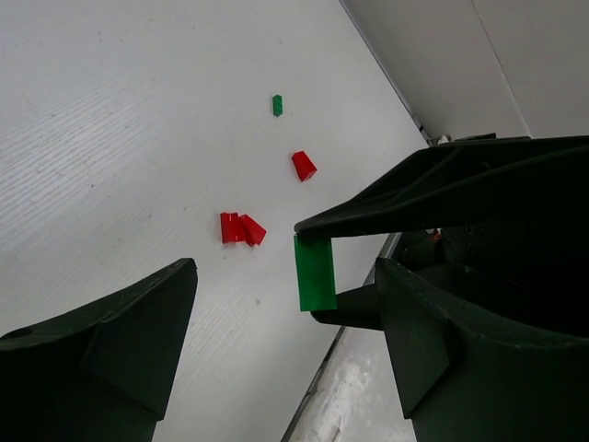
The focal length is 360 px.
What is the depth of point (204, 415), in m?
0.330
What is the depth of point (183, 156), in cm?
35.9
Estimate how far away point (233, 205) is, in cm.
38.5
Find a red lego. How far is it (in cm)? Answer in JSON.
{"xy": [306, 168], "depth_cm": 44.2}
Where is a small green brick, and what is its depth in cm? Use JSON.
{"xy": [314, 255], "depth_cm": 15.3}
